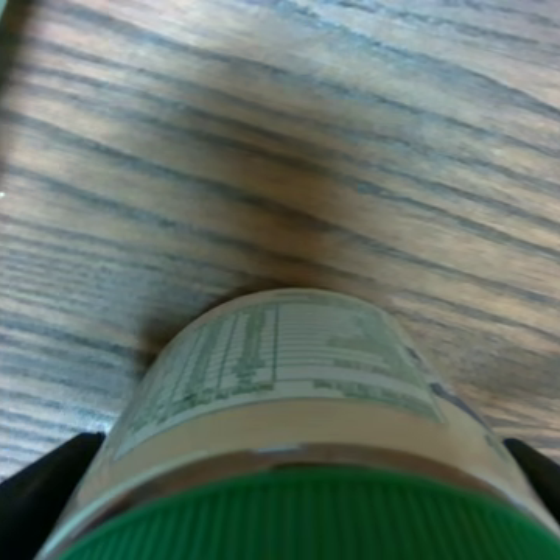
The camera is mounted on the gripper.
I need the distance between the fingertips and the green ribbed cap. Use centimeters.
4.4 centimetres.
